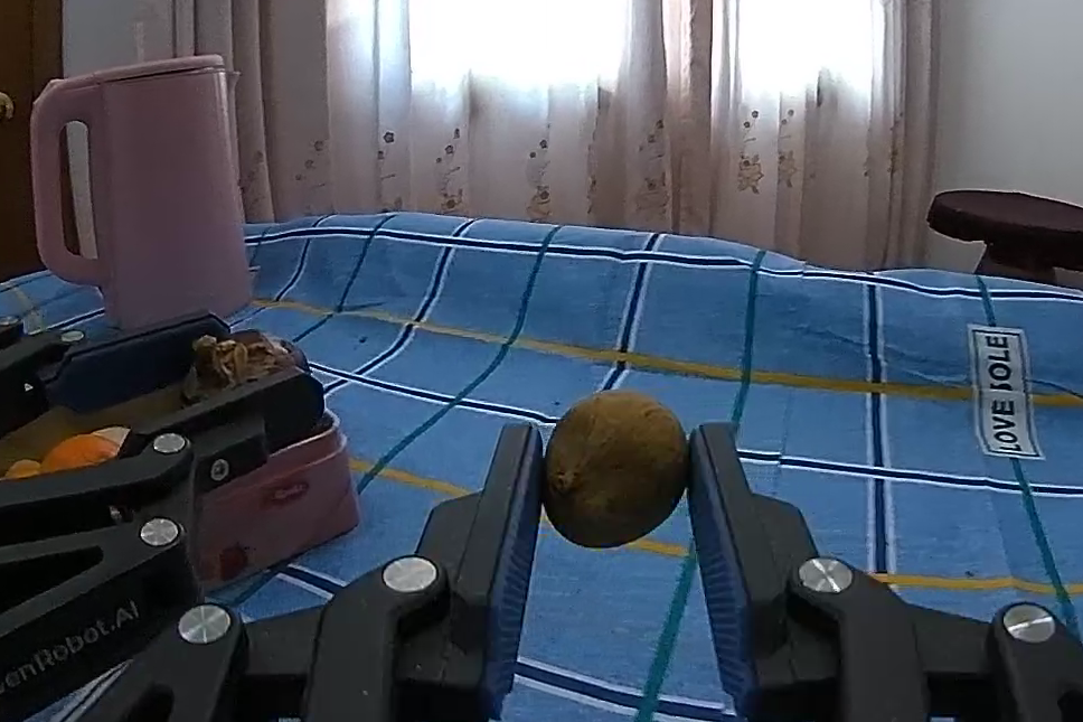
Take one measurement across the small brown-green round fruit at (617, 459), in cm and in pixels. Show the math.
Real span ≈ 2.7 cm
Opposite edges: (612, 546), (621, 391)
Apparent span = sqrt((621 - 612)^2 + (546 - 391)^2) = 155 px
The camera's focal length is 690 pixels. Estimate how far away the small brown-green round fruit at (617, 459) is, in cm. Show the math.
Depth = focal length * real span / apparent span = 690 * 2.7 / 155 = 12.0 cm
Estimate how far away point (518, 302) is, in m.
0.471
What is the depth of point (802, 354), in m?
0.393
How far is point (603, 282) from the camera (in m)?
0.462
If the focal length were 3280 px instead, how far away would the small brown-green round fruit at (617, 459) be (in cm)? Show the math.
Depth = focal length * real span / apparent span = 3280 * 2.7 / 155 = 57.1 cm
